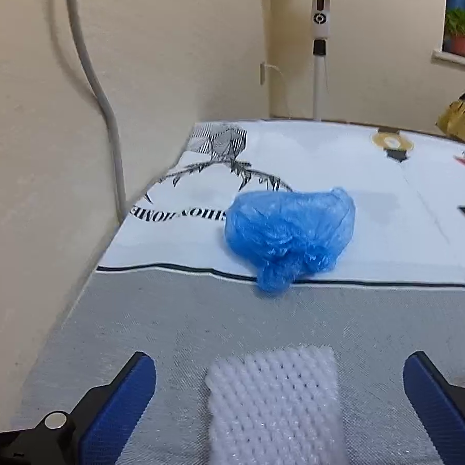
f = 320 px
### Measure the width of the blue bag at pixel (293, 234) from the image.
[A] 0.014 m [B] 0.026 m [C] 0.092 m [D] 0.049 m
[C]

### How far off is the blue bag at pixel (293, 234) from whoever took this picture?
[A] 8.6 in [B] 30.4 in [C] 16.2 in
[A]

